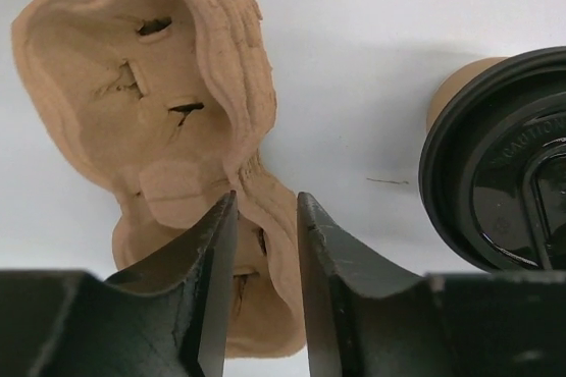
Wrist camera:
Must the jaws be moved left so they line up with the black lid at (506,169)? nope
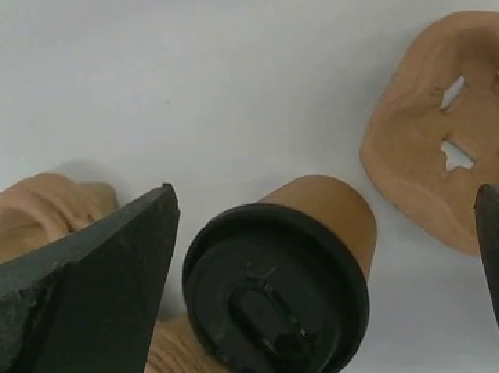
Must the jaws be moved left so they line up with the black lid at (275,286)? yep
